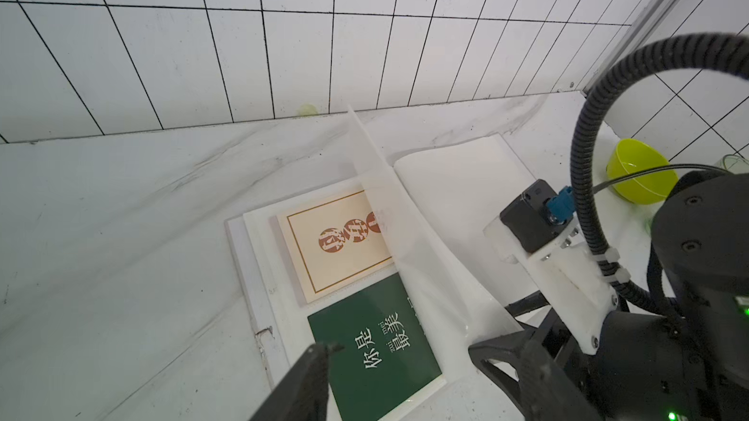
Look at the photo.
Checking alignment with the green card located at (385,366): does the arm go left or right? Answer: The green card located at (385,366)? left.
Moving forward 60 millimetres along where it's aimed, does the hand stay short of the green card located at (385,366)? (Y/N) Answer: Y.
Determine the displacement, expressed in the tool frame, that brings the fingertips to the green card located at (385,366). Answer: Shift 26 millimetres to the left, 194 millimetres down and 126 millimetres forward.
